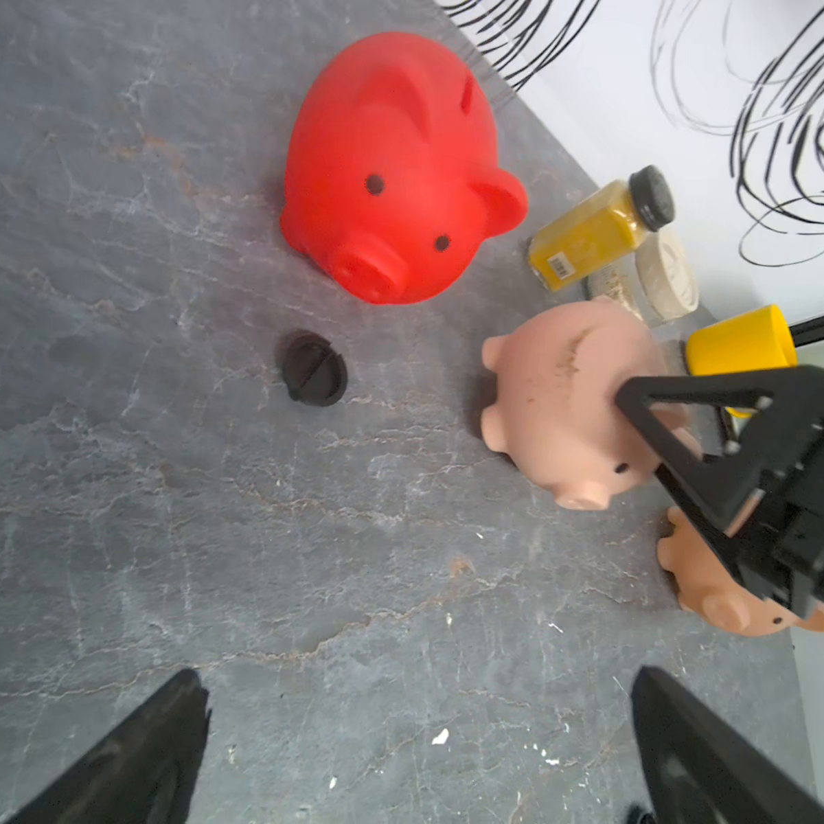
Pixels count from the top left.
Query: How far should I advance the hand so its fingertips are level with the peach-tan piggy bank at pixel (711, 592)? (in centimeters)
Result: ~22.1cm
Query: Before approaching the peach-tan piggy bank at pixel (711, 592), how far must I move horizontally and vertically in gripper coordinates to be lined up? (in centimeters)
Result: 24.8cm right / 21.1cm down
